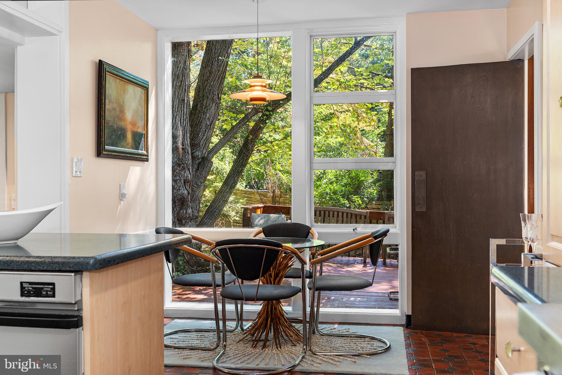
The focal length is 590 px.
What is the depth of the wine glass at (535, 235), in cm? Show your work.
Edge pixels: (533, 213), (535, 252)
Physical span ≈ 15.3 cm
Span in the image = √((535 − 533)² + (252 − 213)²) = 39 px
Distance = focal length × physical span / span in the image = 590 × 15.3 / 39 = 231.5 cm
